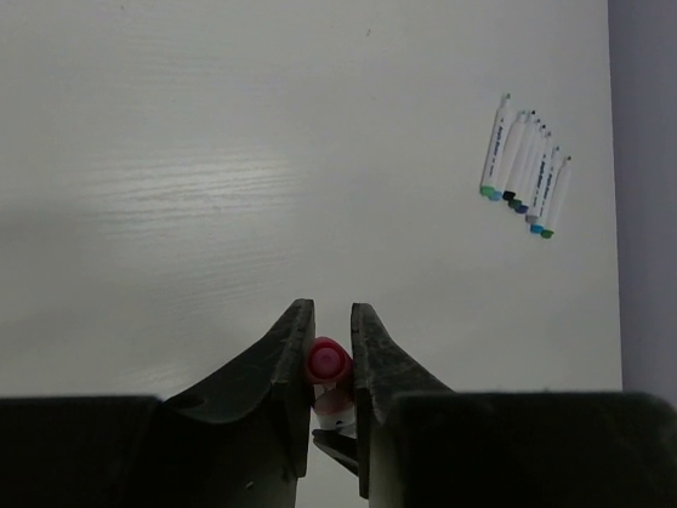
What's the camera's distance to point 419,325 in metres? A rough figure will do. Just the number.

0.41

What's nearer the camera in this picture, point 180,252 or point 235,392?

point 235,392

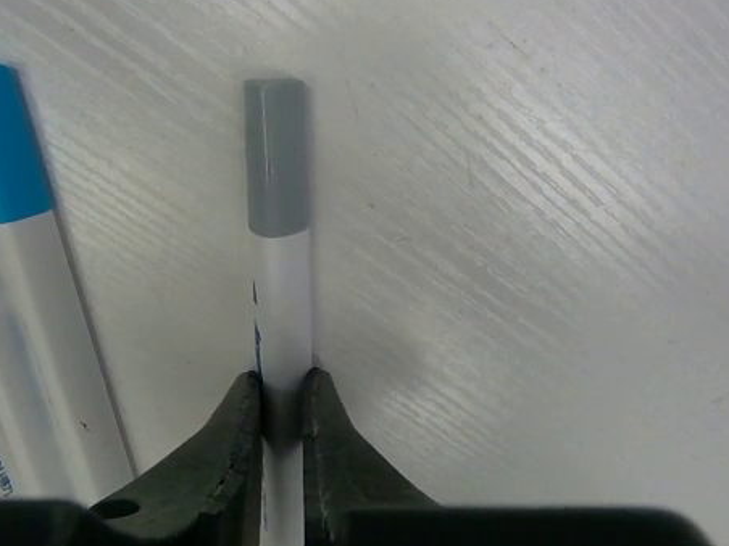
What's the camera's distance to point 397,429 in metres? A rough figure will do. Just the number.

0.15

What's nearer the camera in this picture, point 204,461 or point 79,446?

point 204,461

